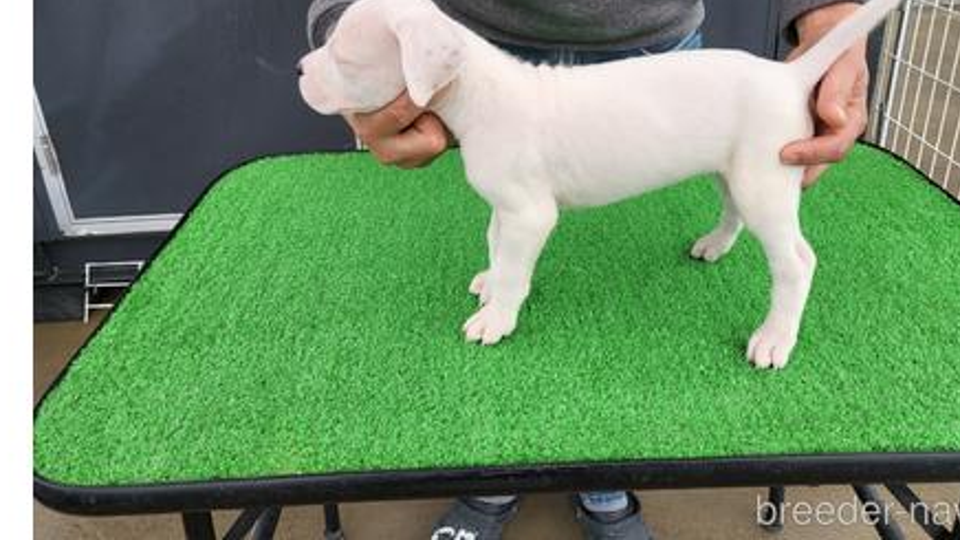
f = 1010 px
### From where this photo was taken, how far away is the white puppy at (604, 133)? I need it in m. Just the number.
0.804

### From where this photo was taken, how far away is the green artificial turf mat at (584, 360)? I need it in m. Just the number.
0.868

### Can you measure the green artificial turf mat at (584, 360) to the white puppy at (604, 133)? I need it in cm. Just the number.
20.3

